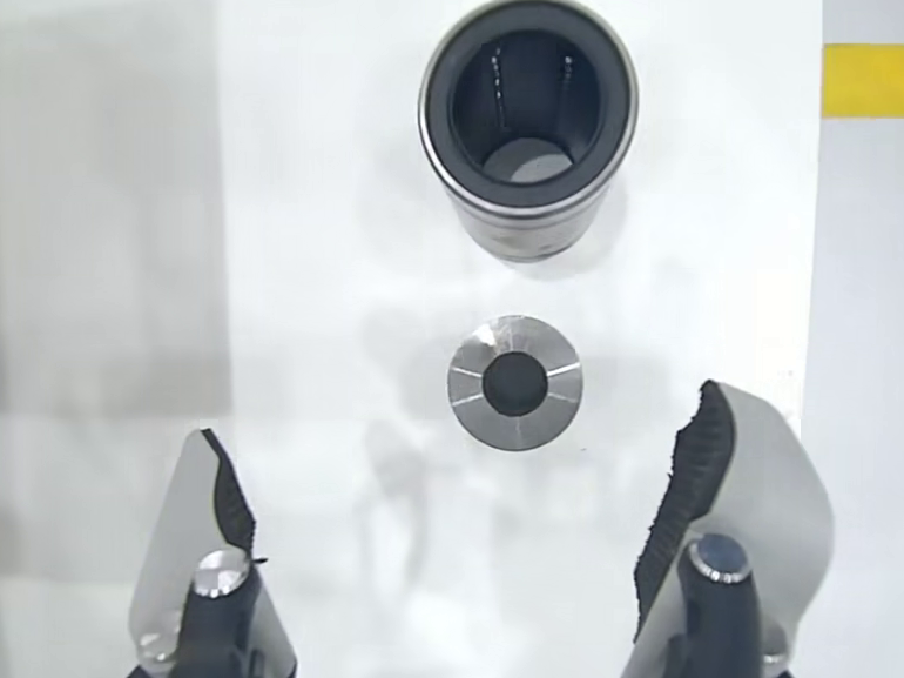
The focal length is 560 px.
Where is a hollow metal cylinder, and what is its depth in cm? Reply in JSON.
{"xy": [528, 87], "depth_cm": 15.5}
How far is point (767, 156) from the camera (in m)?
0.181
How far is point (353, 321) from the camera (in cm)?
21.1
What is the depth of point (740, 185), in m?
0.184
